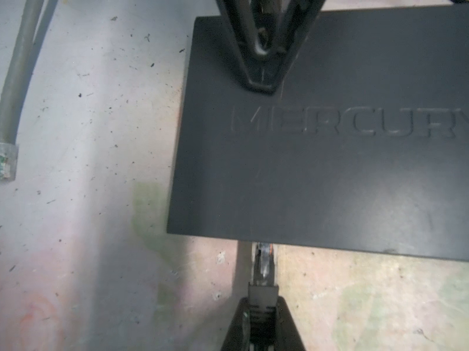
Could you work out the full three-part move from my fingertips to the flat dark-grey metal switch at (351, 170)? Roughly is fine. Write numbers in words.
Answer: Forty-four millimetres to the right, fifty-five millimetres up, twenty-four millimetres forward
